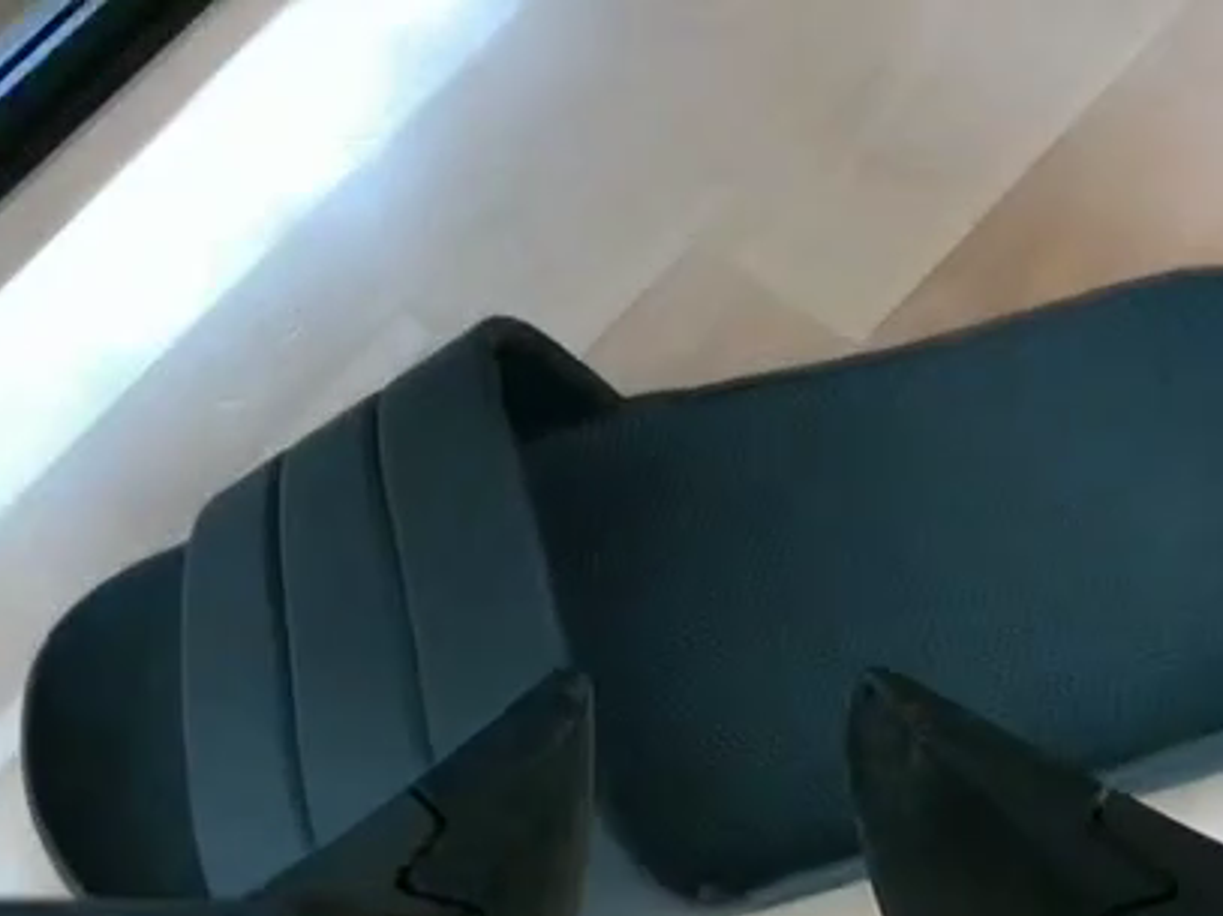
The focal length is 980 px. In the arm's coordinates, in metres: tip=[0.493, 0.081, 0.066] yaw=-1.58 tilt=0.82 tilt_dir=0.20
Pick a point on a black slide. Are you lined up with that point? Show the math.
Black slide: at (842, 632)
Where the gripper would land if lowered vertically: (729, 779)
Gap right in the image: about 0.018 m
Gap up in the image: about 0.021 m
Image right, in the arm's axes = (cos(yaw), sin(yaw)) = (cos(-1.58), sin(-1.58)) = (-0.009, -1.000)
Image up, in the arm's axes = (-sin(yaw), cos(yaw)) = (1.000, -0.009)
Move = gap right * image right + gap up * image up = 0.018 * (-0.009, -1.000) + 0.021 * (1.000, -0.009) = (0.021, -0.018) m
New position = tip + move = (0.493, 0.081) + (0.021, -0.018) = (0.514, 0.063) m
Length of the move = sqrt(0.021^2 + (-0.018)^2) = 0.028 m
Lined up (within 0.02 m)? 0.028 >= 0.02, so no
